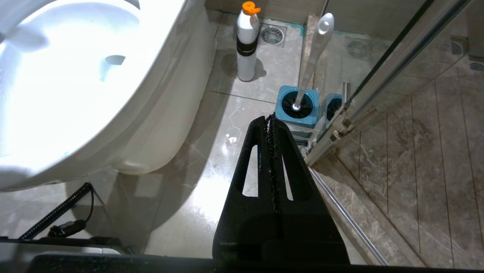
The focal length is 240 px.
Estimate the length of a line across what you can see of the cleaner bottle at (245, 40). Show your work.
Actual span ≈ 5.6 cm
Opposite edges: (237, 40), (257, 42)
Span in pixels = √((257 - 237)² + (42 - 40)²) = 20 px
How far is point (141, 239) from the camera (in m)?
0.645
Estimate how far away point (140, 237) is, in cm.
64.8
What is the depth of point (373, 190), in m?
0.657
